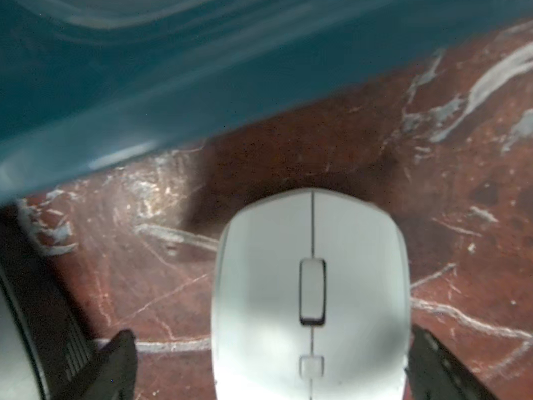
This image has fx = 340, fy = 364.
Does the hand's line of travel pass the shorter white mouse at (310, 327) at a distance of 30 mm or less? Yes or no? yes
